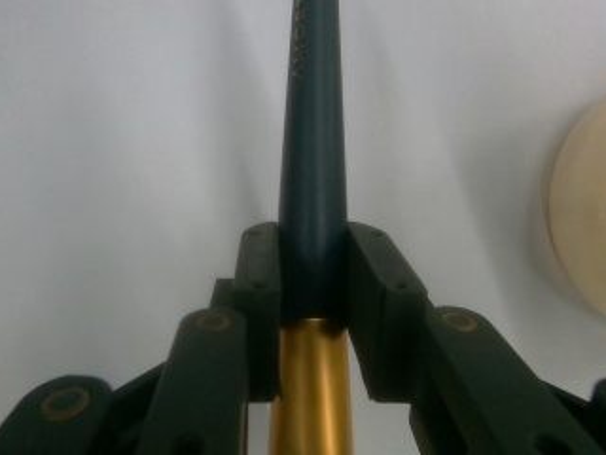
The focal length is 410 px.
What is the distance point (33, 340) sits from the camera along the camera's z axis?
0.450 feet

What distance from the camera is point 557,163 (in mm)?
164

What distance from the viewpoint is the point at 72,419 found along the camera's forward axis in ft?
0.16

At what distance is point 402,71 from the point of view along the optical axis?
6.41 inches

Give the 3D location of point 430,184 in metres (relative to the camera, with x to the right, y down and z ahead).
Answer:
(0.049, -0.017, 0.165)

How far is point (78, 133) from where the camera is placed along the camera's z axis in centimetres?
14.0

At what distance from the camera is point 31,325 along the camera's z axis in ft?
0.45

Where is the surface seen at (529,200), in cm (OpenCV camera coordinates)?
(9.1, -1.1, 17.2)

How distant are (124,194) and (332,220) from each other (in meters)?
0.09

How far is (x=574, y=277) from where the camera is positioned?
0.16 m

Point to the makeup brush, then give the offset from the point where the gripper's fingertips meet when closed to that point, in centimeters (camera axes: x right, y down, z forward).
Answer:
(313,171), offset (0.2, -2.0, -2.7)

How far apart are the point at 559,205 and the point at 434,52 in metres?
0.07

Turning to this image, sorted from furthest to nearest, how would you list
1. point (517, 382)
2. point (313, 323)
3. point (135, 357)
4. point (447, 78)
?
1. point (447, 78)
2. point (135, 357)
3. point (313, 323)
4. point (517, 382)

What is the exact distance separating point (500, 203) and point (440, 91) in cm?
5.1

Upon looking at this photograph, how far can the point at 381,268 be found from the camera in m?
0.07

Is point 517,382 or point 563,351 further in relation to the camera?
point 563,351

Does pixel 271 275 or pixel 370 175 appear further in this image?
pixel 370 175

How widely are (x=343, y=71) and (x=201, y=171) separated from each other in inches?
2.61
